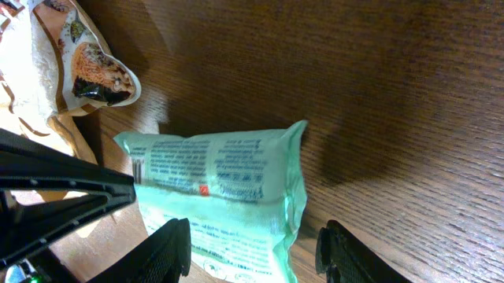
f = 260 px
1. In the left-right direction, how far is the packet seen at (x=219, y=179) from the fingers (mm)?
left: 13 millimeters
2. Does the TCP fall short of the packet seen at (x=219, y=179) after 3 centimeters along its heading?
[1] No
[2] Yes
[1] No
